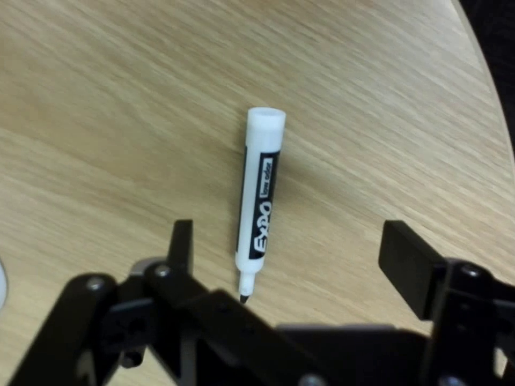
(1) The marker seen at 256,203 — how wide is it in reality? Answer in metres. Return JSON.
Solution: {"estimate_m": 0.017}
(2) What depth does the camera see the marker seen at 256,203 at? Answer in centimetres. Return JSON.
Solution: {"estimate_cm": 20.7}
